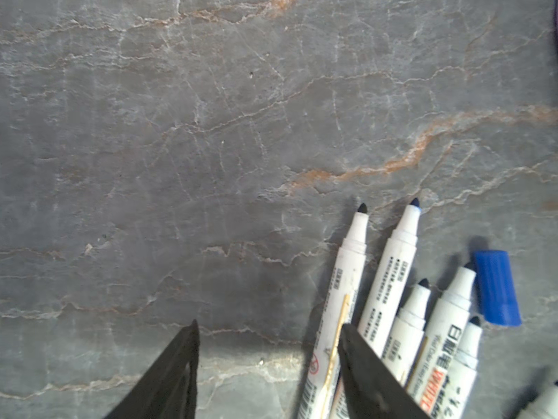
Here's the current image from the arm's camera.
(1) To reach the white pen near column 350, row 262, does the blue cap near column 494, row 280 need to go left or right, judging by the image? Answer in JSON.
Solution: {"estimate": "left"}
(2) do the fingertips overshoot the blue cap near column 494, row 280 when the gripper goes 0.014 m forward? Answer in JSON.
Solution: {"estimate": false}
